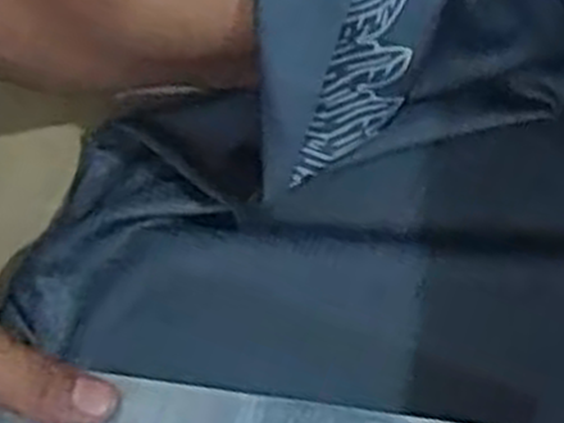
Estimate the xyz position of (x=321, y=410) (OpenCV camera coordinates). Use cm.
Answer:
(1.7, 8.1, 41.0)

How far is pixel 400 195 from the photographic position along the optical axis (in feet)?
1.556

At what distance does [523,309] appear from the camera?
1.430 ft

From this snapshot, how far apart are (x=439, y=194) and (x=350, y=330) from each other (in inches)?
3.01

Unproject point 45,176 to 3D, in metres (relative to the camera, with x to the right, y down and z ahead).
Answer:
(-0.113, -0.018, 0.519)

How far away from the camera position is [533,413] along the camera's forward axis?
417mm

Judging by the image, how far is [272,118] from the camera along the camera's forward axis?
0.418 meters

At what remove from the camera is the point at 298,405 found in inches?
16.20

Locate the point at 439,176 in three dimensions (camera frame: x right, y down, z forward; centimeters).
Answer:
(7.5, -1.7, 47.1)

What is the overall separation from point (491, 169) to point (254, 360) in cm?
14.2

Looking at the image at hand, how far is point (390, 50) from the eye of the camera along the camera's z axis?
16.42 inches

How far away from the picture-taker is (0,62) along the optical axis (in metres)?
0.446

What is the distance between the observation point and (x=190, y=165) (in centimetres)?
48.9

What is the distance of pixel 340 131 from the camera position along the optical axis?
1.457 feet

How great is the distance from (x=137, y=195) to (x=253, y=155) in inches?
2.22
